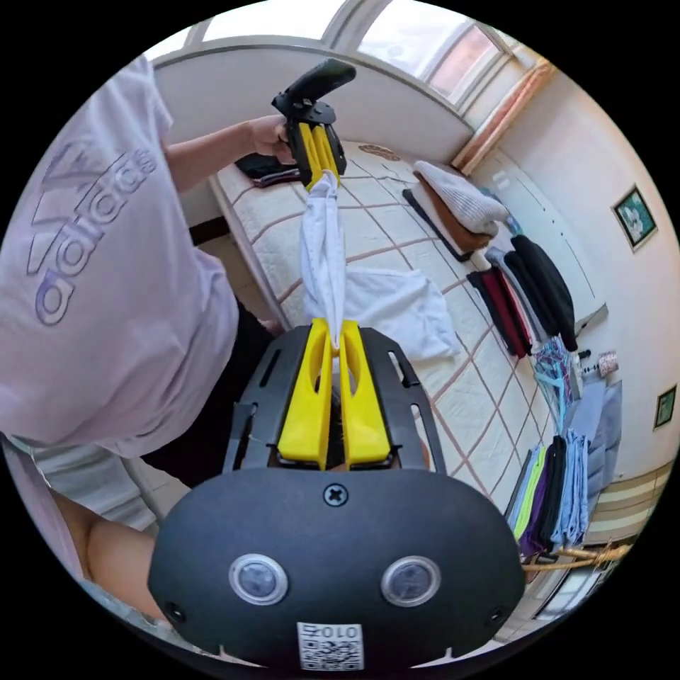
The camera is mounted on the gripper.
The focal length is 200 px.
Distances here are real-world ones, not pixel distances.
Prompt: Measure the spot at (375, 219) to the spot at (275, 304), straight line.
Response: 41.8 centimetres

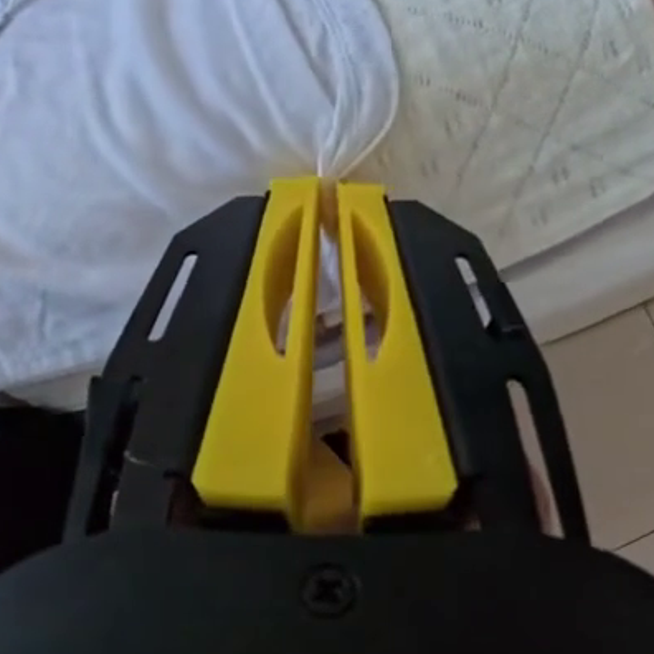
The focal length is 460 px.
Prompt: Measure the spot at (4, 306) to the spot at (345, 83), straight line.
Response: 20.0 centimetres

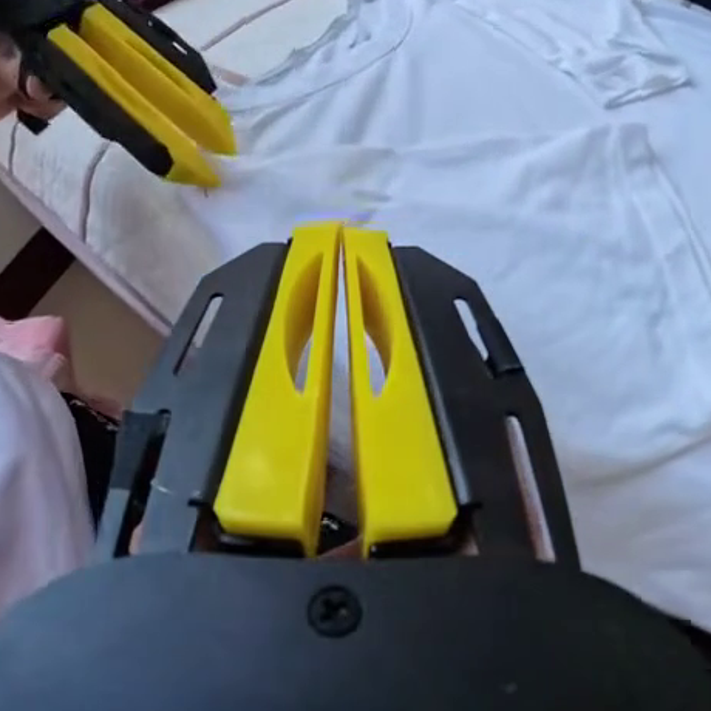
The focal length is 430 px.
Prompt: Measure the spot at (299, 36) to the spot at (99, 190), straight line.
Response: 22.2 centimetres

